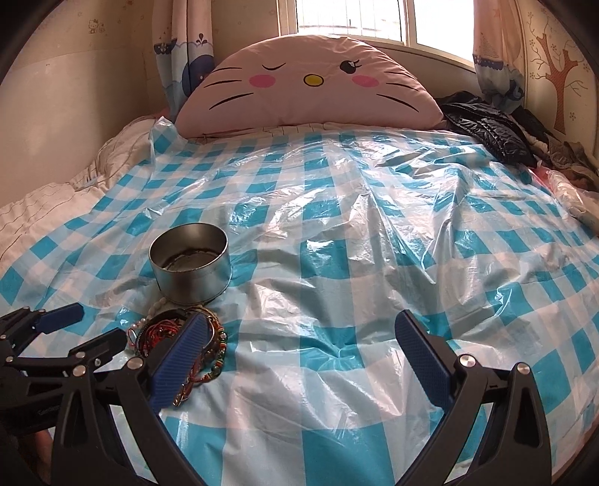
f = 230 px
measured depth of the spot at pixel column 128, row 305 (centimeters)	22.3
the spot at pixel column 308, row 280 vs the pink cat-face pillow located at column 307, row 82 nearer	spot at pixel column 308, row 280
the spot at pixel column 127, row 317 observed depth (centimeters)	20.6
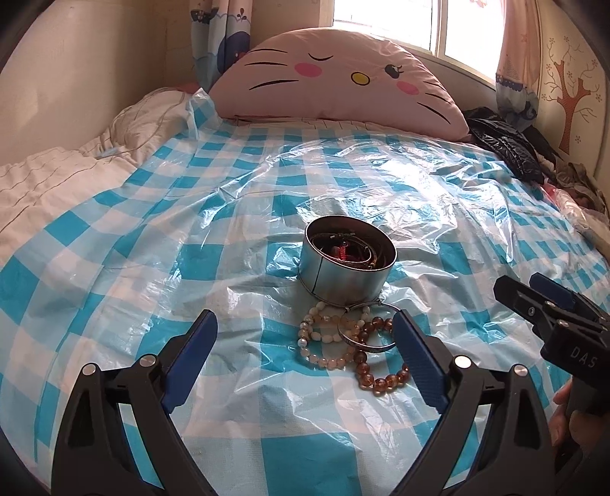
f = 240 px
measured depth of the checked plastic sheet located at column 153, row 237 (centimeters)	24.5
the spot at pixel column 209, row 188 vs the spot at pixel column 251, row 277 nearer	spot at pixel column 251, row 277
the spot at pixel column 324, row 229 observed depth (centimeters)	27.3
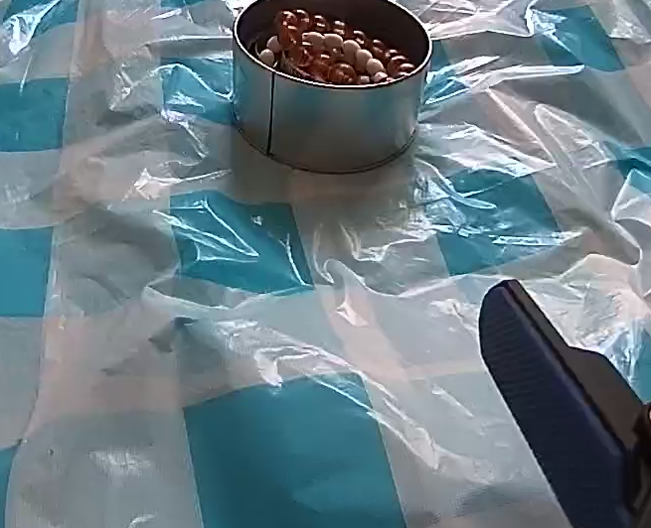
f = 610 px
measured depth of the spot at pixel column 168, row 259 (centimeters)	22.6
the spot at pixel column 144, row 198 vs the spot at pixel column 114, row 388 nearer	spot at pixel column 114, row 388
the spot at pixel column 15, row 107 observed depth (centimeters)	29.5
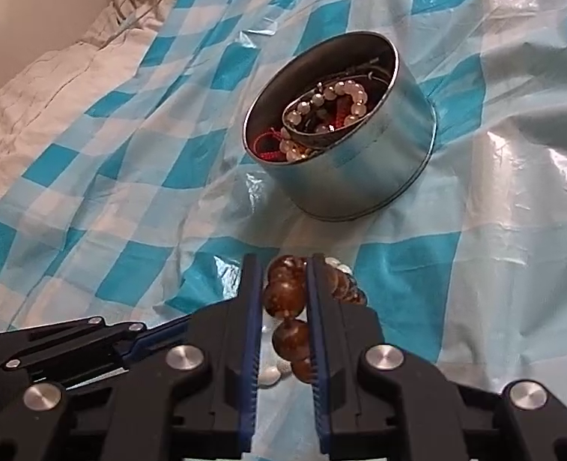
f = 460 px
measured depth of the tin located at column 356, row 172 (centimeters)	22.1
the spot at pixel column 328, row 341 vs the spot at pixel column 1, row 8 nearer	spot at pixel column 328, row 341
the spot at pixel column 37, row 222 observed depth (centimeters)	39.7
